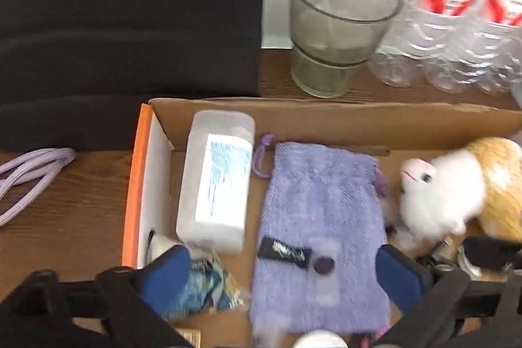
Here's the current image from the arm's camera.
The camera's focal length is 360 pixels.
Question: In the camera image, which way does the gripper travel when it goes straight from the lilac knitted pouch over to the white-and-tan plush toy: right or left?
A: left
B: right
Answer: B

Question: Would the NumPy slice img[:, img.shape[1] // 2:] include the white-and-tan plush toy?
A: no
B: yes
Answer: B

